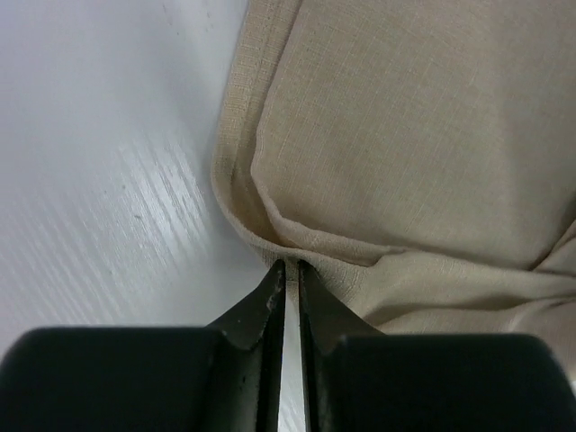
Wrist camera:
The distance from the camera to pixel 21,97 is 12 cm.
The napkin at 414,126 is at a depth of 14 cm.
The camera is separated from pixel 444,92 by 14 cm.
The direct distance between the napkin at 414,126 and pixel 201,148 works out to 9 cm.
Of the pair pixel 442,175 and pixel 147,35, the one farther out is pixel 442,175.
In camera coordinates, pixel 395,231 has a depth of 15 cm.
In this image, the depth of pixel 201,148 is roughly 14 cm.
